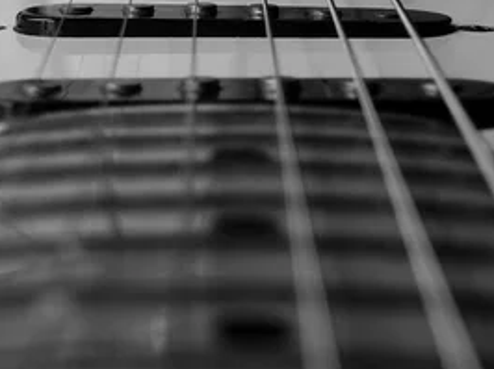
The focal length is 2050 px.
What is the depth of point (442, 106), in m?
0.32
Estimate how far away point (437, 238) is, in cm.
26.5
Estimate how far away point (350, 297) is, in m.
0.25
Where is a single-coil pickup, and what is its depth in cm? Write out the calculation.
Pixel: (220, 21)
Edge pixels: (19, 21), (454, 25)
Size in pixels = √((454 - 19)² + (25 - 21)²) = 435 px
True size ≈ 8.1 cm
Depth = focal length × true size / size in pixels = 2050 × 8.1 / 435 = 38.2 cm
